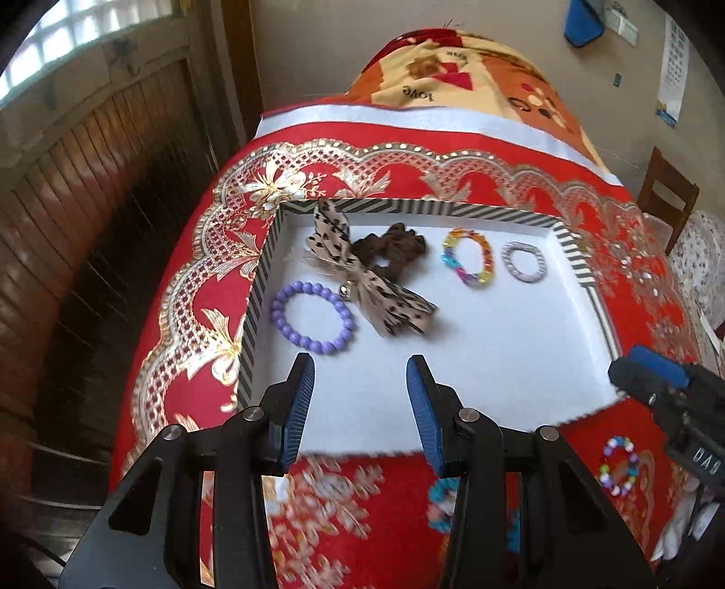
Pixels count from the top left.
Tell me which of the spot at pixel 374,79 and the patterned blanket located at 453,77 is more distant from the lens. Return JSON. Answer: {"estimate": "spot at pixel 374,79"}
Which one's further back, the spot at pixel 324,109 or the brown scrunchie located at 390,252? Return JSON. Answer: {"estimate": "spot at pixel 324,109"}
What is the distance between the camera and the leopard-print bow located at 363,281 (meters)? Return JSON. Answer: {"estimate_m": 0.233}
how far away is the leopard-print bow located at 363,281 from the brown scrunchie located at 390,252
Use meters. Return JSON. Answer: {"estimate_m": 0.040}
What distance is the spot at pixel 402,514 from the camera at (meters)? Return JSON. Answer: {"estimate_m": 0.152}
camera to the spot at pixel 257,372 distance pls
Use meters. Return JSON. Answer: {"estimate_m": 0.193}
